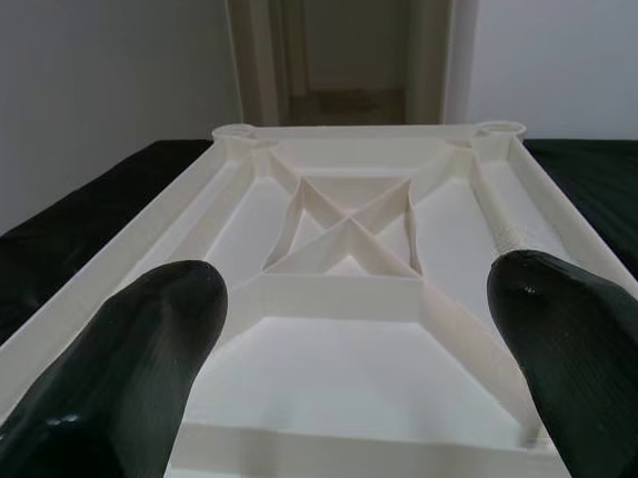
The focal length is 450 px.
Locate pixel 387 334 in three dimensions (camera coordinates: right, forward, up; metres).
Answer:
(0.038, 0.249, -0.053)

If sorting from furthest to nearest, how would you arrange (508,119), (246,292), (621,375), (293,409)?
(508,119) > (246,292) > (293,409) > (621,375)

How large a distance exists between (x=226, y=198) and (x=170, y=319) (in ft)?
0.99

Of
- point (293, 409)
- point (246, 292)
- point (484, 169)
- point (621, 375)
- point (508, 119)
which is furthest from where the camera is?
point (508, 119)

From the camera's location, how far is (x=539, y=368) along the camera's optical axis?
0.08m

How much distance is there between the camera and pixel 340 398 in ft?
0.68

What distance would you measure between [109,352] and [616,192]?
0.44 m

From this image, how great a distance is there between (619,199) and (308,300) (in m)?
0.29

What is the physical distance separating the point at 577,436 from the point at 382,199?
288 mm

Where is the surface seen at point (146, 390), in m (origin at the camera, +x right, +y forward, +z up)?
(-0.025, 0.065, -0.022)

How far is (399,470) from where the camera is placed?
6.28 inches

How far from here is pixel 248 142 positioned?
1.519 ft

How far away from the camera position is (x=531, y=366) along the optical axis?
0.280 feet

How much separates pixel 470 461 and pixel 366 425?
5.2 centimetres

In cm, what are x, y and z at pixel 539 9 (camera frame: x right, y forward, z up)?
(24.0, 48.5, 25.0)

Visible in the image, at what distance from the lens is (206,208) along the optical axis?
0.34 metres

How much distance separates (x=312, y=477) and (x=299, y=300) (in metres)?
0.11

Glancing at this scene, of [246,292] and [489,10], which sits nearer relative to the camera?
[246,292]

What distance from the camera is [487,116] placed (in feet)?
1.77

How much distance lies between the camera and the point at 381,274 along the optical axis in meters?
0.29

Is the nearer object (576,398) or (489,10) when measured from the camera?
(576,398)

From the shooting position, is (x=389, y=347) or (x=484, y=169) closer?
(x=389, y=347)

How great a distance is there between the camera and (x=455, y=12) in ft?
1.89
